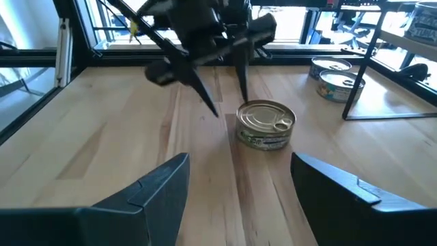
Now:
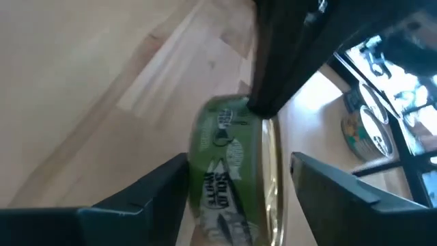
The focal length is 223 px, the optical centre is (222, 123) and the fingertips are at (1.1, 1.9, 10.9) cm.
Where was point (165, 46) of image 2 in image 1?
[172, 126]
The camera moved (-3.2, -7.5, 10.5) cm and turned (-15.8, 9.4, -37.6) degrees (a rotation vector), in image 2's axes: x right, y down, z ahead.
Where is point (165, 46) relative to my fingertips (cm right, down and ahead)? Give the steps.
Match in image 1: (172, 126)
Lens distortion: small
Without the rotation = (172, 126) rotated by (15.8, -9.4, 37.6) degrees = (161, 18)
Disparity in y = 18 - 46 = -28 px
Pixels from centre = 18 - 123 = -105 px
Depth = (focal length × move down - pixels from centre × move ahead) / disparity = (223 × (-7.5) - (-105) × 10.5) / (-28) = (-1672.5 - (-1102.5)) / (-28) = -570 / (-28) = 20.4 cm
Right of the camera = (x - centre x) × depth / focal length = (165 - 222) × 20.4 / 223 = -5.2 cm
Down from the camera = (y - centre y) × depth / focal length = (46 - 123) × 20.4 / 223 = -7.0 cm
Offset = (right, down, depth) - fingertips = (-5.2, -7.0, 20.4) - (1.1, 1.9, 10.9) = (-6.3, -8.9, 9.5) cm
Is that point where the fingertips would close? no
